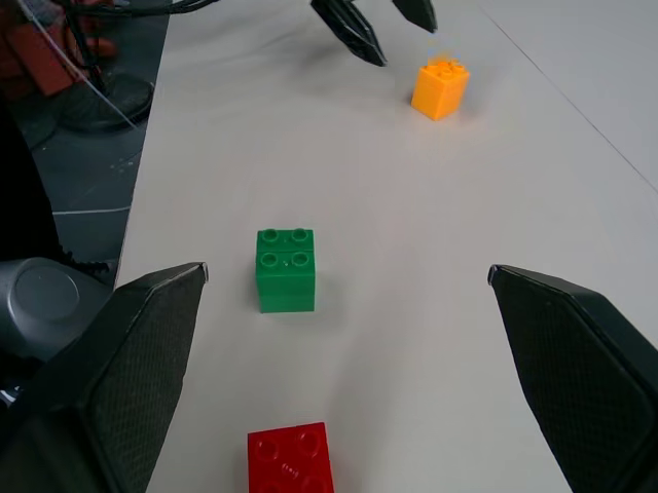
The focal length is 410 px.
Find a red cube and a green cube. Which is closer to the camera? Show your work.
Red cube: pixel (291, 457), depth: about 14.6 cm
Green cube: pixel (285, 267), depth: about 19.8 cm
Compare the depths: 14.6 < 19.8
Closer: red cube
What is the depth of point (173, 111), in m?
0.343
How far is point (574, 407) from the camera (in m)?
0.068
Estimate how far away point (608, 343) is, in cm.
6.2
